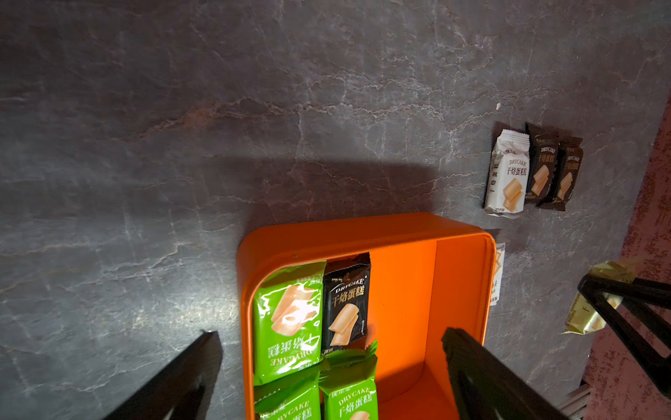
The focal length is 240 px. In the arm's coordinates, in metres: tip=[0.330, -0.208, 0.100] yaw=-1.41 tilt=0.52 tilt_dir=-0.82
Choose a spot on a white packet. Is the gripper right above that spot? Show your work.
White packet: pixel (509, 165)
Spot straight below the gripper: (294, 280)
Offset right in the image ≈ 0.235 m
Offset up in the image ≈ 0.061 m
Image right, in the arm's axes = (cos(yaw), sin(yaw)) = (cos(-1.41), sin(-1.41)) = (0.160, -0.987)
Image up, in the arm's axes = (-sin(yaw), cos(yaw)) = (0.987, 0.160)
Move = offset right × image right + offset up × image up = 0.235 × (0.160, -0.987) + 0.061 × (0.987, 0.160) = (0.098, -0.222) m
Target = tip + move = (0.330, -0.208) + (0.098, -0.222) = (0.428, -0.430) m
Distance to move = √(0.098² + (-0.222)²) = 0.243 m
Lined up (within 0.02 m)? 0.243 ≥ 0.02, so no
